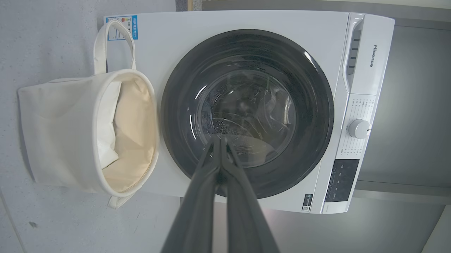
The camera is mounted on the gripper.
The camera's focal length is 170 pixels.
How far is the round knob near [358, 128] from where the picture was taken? The depth is 461 millimetres.
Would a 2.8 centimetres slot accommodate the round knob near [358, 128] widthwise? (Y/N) N.
